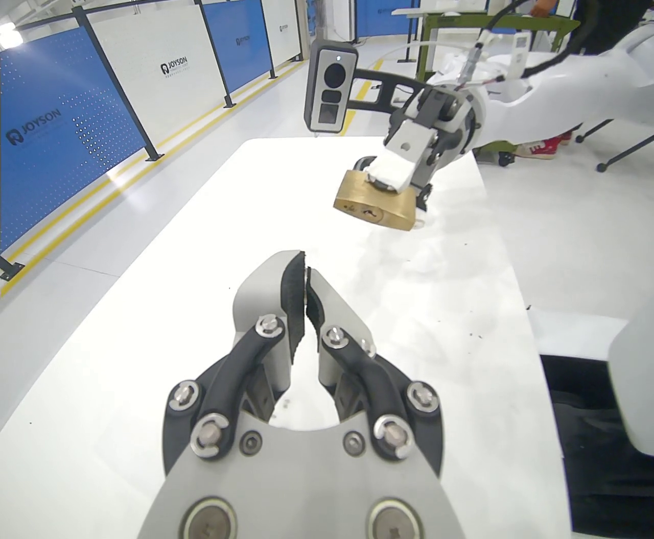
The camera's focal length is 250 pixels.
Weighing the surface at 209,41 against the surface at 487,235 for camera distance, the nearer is the surface at 487,235.
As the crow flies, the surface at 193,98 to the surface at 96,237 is 1.97m.
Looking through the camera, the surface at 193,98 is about 2.59m away.
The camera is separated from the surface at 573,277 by 1.00m.
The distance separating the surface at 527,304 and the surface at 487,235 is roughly 0.85m.
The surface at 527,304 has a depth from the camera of 0.94m.
